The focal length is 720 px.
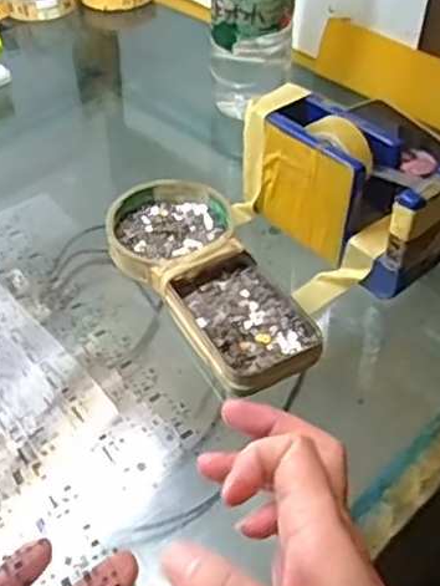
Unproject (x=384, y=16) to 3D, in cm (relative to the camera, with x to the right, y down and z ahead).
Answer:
(13.9, -23.2, 60.1)

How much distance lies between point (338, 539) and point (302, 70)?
0.50 meters

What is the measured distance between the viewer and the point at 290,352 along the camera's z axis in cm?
41.9

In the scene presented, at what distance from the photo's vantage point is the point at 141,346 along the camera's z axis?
0.64 m

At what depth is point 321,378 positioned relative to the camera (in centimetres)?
60.9

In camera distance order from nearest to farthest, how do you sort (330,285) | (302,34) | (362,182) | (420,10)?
(362,182)
(330,285)
(420,10)
(302,34)

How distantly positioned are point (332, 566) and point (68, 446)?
0.380ft

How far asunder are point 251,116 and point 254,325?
13.6cm

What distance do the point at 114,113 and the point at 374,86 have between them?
0.47 meters

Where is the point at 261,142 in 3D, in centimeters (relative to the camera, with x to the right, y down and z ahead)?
(2.7, -9.8, 46.8)

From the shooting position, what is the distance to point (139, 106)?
0.95 metres

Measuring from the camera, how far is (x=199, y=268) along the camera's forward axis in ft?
1.49

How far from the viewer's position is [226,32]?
21.55 inches

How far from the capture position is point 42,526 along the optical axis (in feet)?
0.95

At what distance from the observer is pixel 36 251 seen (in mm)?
485

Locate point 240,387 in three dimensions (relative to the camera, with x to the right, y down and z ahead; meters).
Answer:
(0.010, 0.050, 0.397)

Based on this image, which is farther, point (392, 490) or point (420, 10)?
point (420, 10)

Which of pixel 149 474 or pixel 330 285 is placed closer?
pixel 149 474

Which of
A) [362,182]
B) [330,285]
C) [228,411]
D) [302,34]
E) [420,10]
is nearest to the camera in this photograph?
[228,411]

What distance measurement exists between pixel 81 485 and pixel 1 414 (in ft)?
0.19

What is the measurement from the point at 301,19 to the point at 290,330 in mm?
370

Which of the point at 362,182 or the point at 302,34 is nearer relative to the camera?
the point at 362,182

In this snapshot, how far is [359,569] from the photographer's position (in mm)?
268
